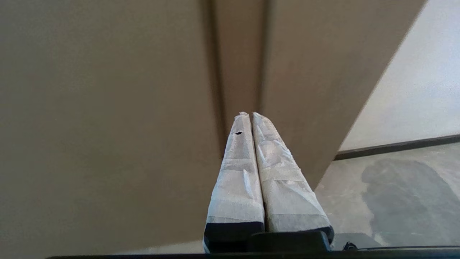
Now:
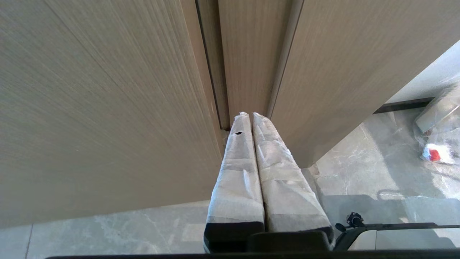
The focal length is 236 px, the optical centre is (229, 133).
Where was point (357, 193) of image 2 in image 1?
[352, 231]
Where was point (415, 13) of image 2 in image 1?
[345, 57]
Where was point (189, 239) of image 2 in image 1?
out of view
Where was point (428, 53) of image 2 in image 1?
[367, 86]
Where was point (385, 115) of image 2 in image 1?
[370, 159]
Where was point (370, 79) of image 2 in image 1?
[332, 107]
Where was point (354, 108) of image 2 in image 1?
[328, 134]
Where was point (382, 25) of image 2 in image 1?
[327, 64]
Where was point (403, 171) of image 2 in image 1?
[393, 209]
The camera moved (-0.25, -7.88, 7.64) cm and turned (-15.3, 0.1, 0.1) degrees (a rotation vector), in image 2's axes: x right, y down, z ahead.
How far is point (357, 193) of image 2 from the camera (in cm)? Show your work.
Match in image 1: (352, 231)
Lens distortion: small
Without the rotation = (352, 231) rotated by (15.3, -0.1, -0.1) degrees = (343, 163)
Shift in y = 163 - 193 = -30 px
Pixels from centre = 163 - 133 = 30 px
Depth = (focal length * move down - pixels from centre * move ahead) / shift = (236 * (-7.88) - 30 * 7.64) / (-30) = (-1859.68 - 229.2) / (-30) = -2088.88 / (-30) = 69.6 cm
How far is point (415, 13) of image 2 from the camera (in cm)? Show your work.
Match in image 1: (345, 57)
Lens distortion: small
Without the rotation = (345, 57) rotated by (15.3, -0.1, -0.1) degrees = (360, -21)
Shift in x = 360 - 415 = -55 px
Pixels from centre = 360 - 229 = 131 px
Depth = (focal length * move right - pixels from centre * move ahead) / shift = (236 * (-0.25) - 131 * 7.64) / (-55) = (-59 - 1000.84) / (-55) = -1059.84 / (-55) = 19.3 cm
